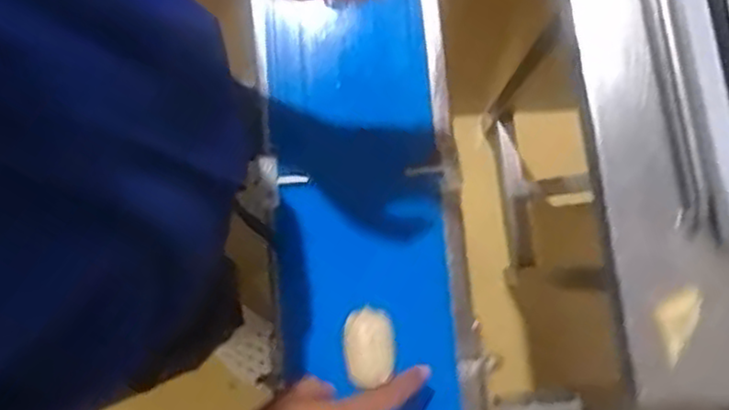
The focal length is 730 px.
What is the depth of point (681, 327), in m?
0.446
